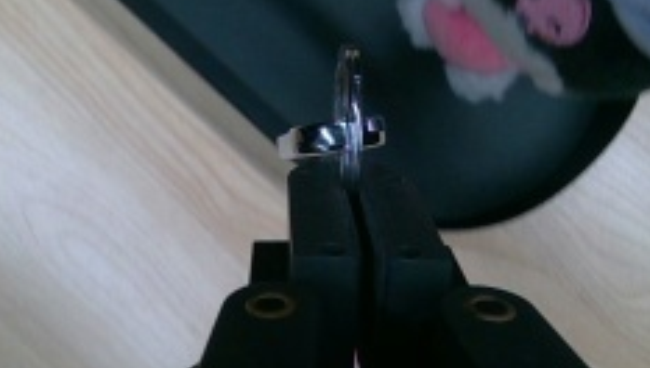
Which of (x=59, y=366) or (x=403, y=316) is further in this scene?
(x=59, y=366)

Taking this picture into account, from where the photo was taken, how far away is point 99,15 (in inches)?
9.99

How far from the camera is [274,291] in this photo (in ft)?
0.254

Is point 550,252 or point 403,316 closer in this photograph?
point 403,316

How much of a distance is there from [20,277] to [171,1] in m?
0.135

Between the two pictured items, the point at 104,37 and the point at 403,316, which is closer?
the point at 403,316

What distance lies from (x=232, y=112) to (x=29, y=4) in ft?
0.324

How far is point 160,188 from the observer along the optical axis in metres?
0.257

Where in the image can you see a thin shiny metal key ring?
[347,118]

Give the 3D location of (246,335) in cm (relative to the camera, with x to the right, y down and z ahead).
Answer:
(-0.9, 1.7, 6.9)

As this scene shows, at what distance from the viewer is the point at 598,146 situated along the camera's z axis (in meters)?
0.263

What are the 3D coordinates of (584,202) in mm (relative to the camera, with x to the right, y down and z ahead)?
(111, 8, 265)

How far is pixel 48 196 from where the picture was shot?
0.835 ft

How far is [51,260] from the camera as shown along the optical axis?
255 mm

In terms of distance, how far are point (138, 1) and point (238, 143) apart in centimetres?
7.4

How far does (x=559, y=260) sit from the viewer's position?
0.265 m

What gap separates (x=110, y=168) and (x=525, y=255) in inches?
7.18

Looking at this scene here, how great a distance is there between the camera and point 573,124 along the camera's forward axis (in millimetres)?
261
